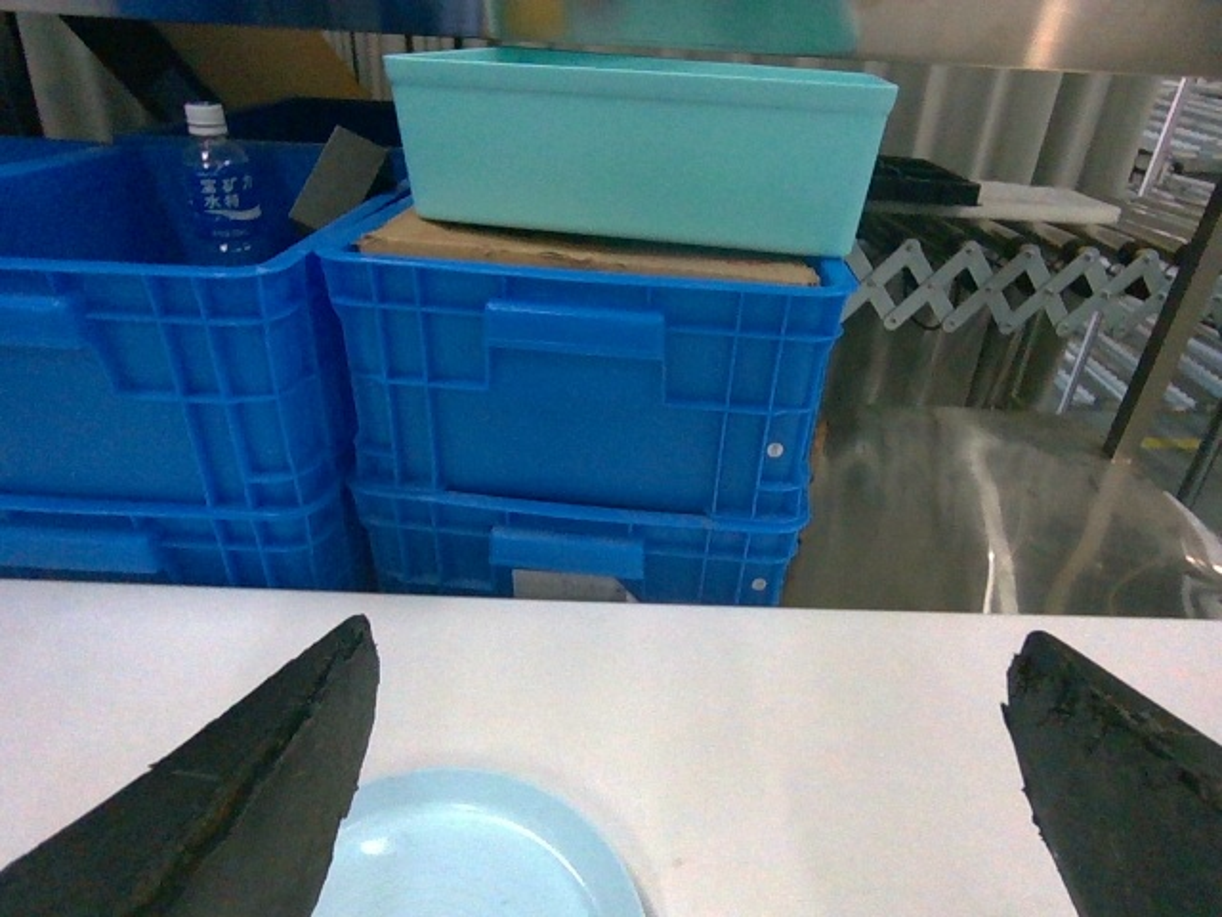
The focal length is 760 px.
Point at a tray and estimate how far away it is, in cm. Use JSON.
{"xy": [480, 849], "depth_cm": 33.8}
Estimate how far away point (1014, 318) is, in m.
1.174
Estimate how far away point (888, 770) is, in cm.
39.3
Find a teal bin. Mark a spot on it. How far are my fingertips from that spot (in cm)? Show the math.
Where the fingertips would meet: pixel (689, 647), depth ≈ 10.1 cm
Teal bin: pixel (640, 144), depth ≈ 47.0 cm
Forward = object depth − fingertip depth = 47.0 − 10.1 = 36.9 cm
Right of the fingertips ≈ 0.3 cm
Down from the fingertips ≈ -22.8 cm
Distance = √(forward² + right² + down²) = √(36.9² + 0.3² + (-22.8)²) = 43.4 cm
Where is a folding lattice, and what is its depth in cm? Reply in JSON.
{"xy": [993, 287], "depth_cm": 115.8}
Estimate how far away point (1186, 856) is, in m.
0.072
